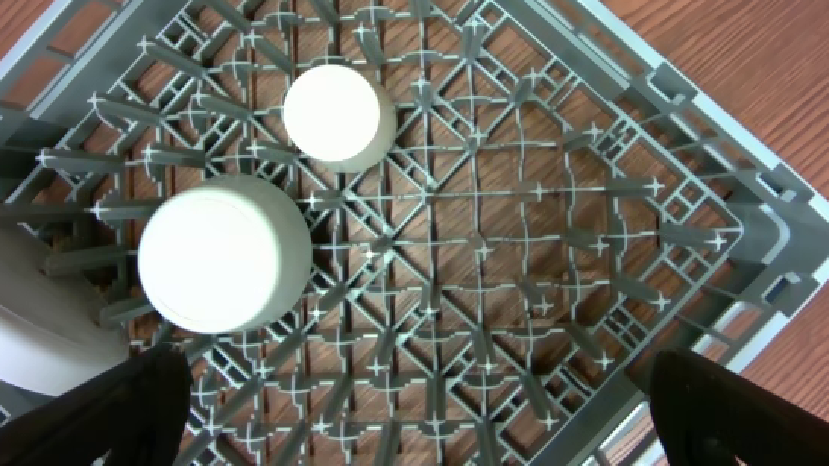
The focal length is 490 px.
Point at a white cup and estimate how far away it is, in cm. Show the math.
Pixel: (226, 243)
Endpoints: (142, 283), (307, 228)
Apparent span = √((307 - 142)² + (283 - 228)²) = 174 px
Actual span ≈ 11.5 cm
Distance from the camera = focal length × actual span / apparent span = 490 × 11.5 / 174 = 32.4 cm
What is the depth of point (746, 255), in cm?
36.5
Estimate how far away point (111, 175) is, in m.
0.416
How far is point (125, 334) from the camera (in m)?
0.368
